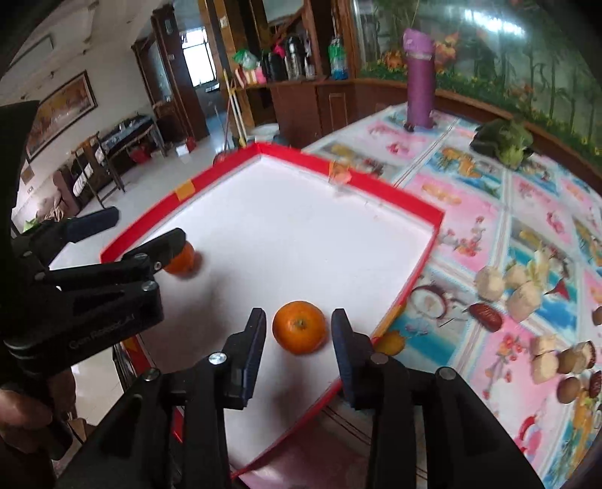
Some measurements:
Give the depth of the flowery tablecloth at 489,210 relative to the camera. [m]
Answer: 0.207
Along the viewing direction, how far away is point 220,133 in m?
Answer: 3.051
distance camera point 385,224
[m]
Answer: 0.209
How far does point 193,131 lie from the point of view of this shot in m?
Answer: 2.917
Going by depth from the camera, is point 285,332 the nearer one relative to point 157,327? (yes/no)
Answer: yes
Estimate the distance between the camera and point 340,413. [m]
Answer: 0.116
What distance is there between the flowery tablecloth at 489,210 and point 385,224 in m?
Answer: 0.152
How far does the camera sit from point 366,109 in m?
Answer: 1.186
